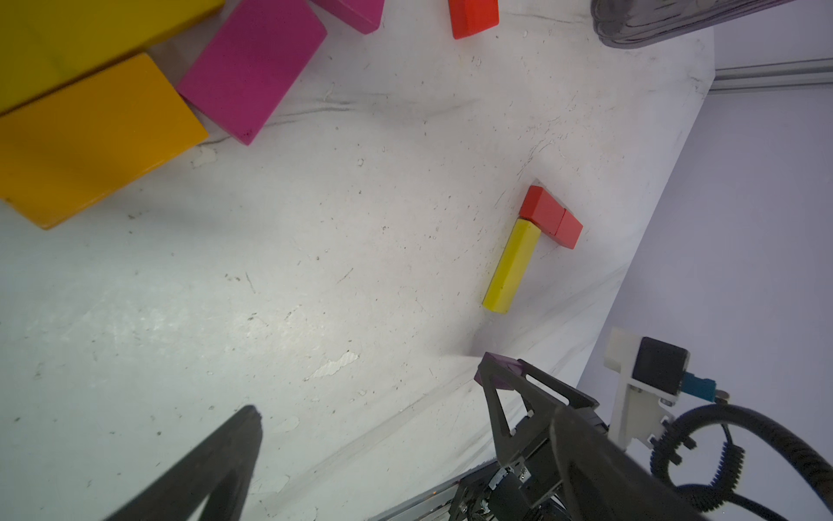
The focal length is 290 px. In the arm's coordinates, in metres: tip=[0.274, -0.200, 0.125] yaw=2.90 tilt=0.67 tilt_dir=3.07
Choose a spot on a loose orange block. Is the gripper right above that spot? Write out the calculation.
Loose orange block: at (90, 140)
Where the gripper would land: (300, 293)
Offset right in the picture ≈ -0.064 m
Offset up in the picture ≈ 0.081 m
Picture right, in the arm's axes = (cos(yaw), sin(yaw)) = (cos(2.90), sin(2.90)) = (-0.971, 0.239)
Picture up, in the arm's axes = (-sin(yaw), cos(yaw)) = (-0.239, -0.971)
Move = offset right · picture right + offset up · picture up = -0.064 · (-0.971, 0.239) + 0.081 · (-0.239, -0.971) = (0.043, -0.094) m
New position = tip + move = (0.274, -0.200) + (0.043, -0.094) = (0.317, -0.294) m
Length of the move = √(0.043² + (-0.094)²) = 0.103 m
Lined up (within 0.02 m)? 0.103 ≥ 0.02, so no
